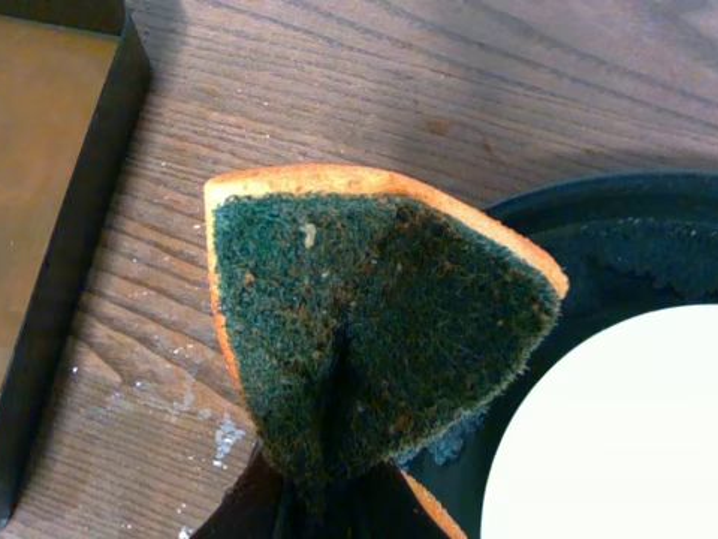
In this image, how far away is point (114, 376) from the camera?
0.219 meters

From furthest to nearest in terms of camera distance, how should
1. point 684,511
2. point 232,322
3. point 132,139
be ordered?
point 132,139 → point 684,511 → point 232,322

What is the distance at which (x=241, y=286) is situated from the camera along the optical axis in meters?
0.067

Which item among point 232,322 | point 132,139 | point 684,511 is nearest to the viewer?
point 232,322

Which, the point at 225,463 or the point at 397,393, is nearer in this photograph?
the point at 397,393

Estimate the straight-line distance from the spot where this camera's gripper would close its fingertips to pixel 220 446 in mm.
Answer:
139

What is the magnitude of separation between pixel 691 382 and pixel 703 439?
0.076ft

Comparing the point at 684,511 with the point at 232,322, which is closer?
the point at 232,322

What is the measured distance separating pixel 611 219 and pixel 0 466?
283 mm

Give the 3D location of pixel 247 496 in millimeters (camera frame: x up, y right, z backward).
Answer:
(-30, -15, -62)

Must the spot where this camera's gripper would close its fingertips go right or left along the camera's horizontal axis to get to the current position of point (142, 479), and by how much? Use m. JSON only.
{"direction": "left", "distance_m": 0.089}

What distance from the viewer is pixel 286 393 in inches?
2.74

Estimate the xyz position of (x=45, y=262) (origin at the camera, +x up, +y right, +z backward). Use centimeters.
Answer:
(0.3, -13.0, -19.0)

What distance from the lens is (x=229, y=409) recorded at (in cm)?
21.8

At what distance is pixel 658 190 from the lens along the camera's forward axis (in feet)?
0.730

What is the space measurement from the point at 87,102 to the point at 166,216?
0.075m

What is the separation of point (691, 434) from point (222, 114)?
255 millimetres

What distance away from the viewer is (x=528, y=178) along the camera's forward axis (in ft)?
0.773

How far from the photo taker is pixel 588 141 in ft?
0.784

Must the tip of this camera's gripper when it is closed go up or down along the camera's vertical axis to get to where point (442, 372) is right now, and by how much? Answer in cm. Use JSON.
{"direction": "up", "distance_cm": 1.9}

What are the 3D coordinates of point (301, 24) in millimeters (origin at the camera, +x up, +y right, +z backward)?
(127, -30, -249)

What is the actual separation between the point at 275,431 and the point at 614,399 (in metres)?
0.188

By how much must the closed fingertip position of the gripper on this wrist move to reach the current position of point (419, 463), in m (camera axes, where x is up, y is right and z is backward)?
(-0.047, 0.034, -0.111)

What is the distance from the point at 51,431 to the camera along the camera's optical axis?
21.4 centimetres

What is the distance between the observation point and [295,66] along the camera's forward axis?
24.5cm

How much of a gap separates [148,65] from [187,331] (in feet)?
0.447

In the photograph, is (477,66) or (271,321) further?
(477,66)
